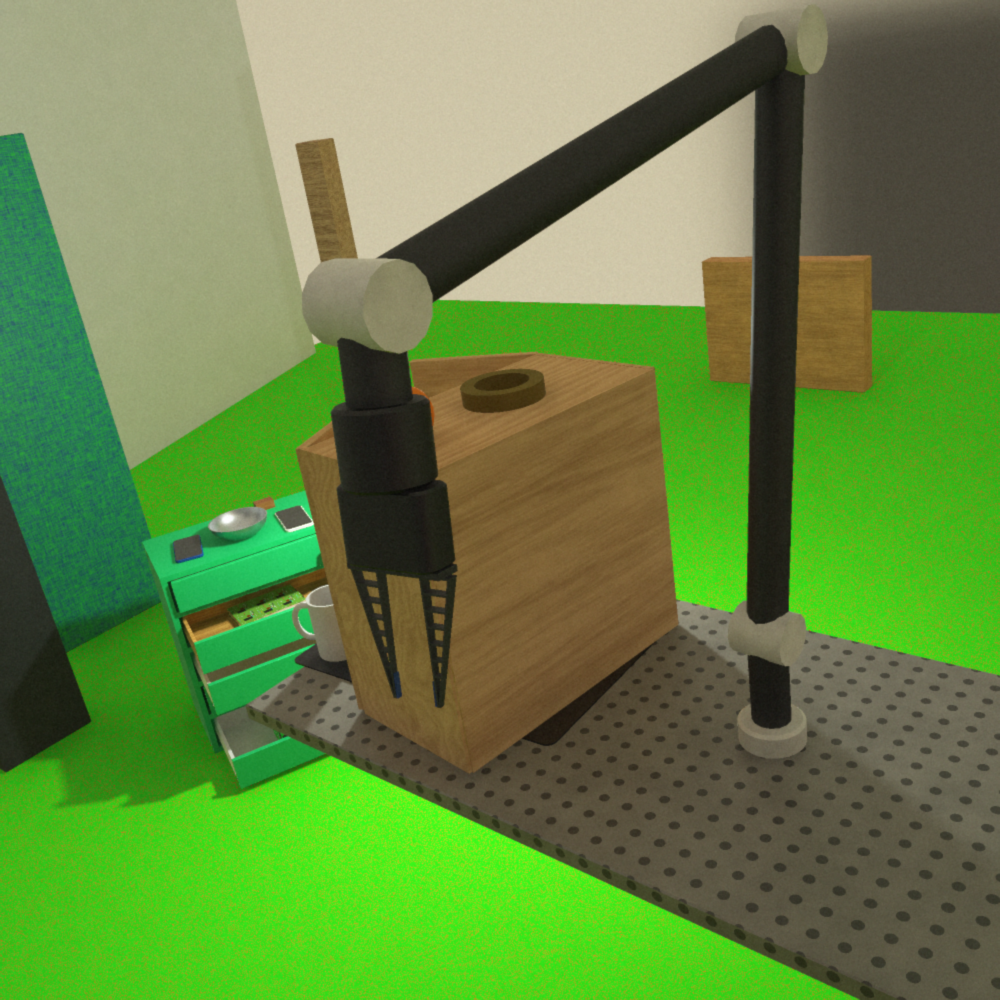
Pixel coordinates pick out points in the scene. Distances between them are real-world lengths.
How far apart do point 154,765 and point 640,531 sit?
1771 millimetres

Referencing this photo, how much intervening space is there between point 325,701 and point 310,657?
0.450 feet

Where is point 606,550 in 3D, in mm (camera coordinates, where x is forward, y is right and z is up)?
(1398, 148, -70)

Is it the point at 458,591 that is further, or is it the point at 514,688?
the point at 514,688

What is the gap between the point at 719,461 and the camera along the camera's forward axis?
3.974 metres

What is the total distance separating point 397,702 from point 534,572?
0.266 meters

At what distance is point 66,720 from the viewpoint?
2838 mm

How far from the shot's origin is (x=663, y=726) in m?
1.332

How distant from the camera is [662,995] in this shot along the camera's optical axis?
1.783 metres

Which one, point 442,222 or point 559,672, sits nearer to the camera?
point 442,222

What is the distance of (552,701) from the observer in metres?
1.380

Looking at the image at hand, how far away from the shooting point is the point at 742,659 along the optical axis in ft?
4.746

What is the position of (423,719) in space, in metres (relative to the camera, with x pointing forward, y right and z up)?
(1.334, -0.101, -0.290)

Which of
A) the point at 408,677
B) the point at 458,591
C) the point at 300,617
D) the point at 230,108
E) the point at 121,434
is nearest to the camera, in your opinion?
the point at 458,591

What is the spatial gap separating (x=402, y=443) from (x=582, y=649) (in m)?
0.759

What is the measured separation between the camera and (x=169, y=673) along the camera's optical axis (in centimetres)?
309.1

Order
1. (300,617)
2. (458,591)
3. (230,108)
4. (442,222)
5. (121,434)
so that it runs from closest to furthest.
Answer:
(442,222)
(458,591)
(300,617)
(121,434)
(230,108)

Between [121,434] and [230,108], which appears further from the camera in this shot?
[230,108]

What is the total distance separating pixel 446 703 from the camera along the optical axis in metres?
1.272

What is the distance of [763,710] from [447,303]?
660.2 centimetres

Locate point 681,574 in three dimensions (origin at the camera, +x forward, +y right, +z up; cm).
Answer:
(317.9, 57.2, -23.5)

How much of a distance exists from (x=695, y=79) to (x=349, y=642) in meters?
0.855

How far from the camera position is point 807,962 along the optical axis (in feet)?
3.194
